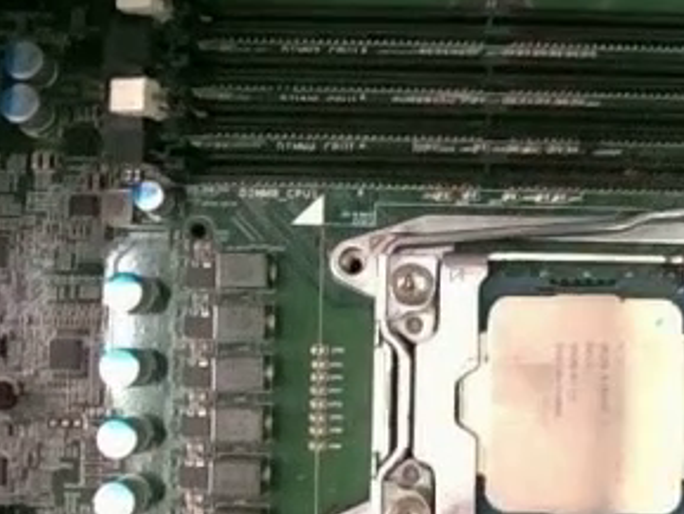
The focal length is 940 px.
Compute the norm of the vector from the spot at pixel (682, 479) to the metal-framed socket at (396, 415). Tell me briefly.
About 5.8 cm, straight-line.
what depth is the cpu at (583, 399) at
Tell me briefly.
About 18.0 cm from the camera.
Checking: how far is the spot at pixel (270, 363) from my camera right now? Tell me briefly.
Somewhere near 19.5 cm.
